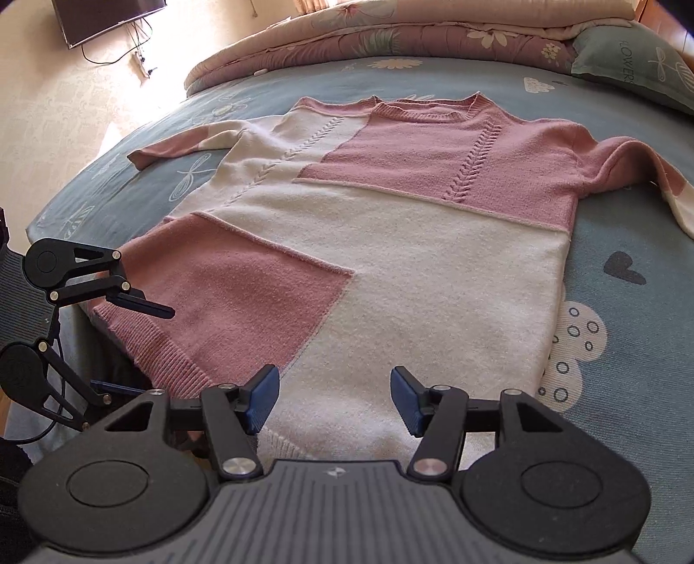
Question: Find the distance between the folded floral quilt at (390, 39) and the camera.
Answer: ~29.3 inches.

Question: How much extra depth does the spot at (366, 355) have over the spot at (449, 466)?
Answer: ~5.4 inches.

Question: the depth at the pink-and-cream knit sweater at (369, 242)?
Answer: ~10.1 inches.

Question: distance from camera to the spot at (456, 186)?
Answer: ~10.8 inches.

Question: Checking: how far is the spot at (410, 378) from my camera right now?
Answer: ~4.7 inches.

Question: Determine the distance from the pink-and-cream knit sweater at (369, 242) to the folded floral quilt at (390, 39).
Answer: ~35.5 inches.

